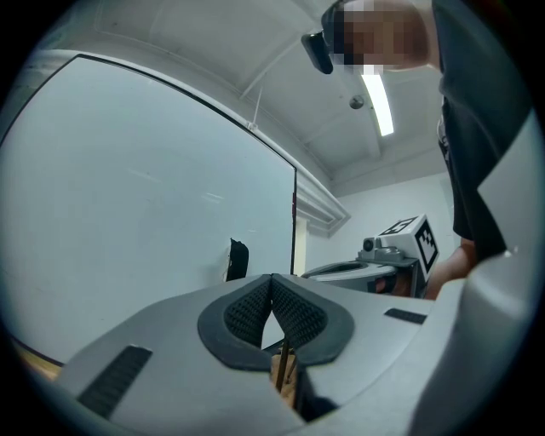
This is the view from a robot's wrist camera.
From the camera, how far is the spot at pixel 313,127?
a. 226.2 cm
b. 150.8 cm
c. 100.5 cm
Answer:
a
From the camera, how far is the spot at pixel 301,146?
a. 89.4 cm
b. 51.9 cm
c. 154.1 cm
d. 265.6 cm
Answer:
d
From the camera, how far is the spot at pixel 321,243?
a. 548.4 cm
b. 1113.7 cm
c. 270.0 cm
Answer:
c
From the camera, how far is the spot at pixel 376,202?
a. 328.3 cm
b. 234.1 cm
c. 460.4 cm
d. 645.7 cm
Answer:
b
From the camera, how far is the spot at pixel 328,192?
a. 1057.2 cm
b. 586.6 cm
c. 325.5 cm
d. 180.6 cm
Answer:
d
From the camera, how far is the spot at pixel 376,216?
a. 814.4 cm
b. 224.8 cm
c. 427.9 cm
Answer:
b
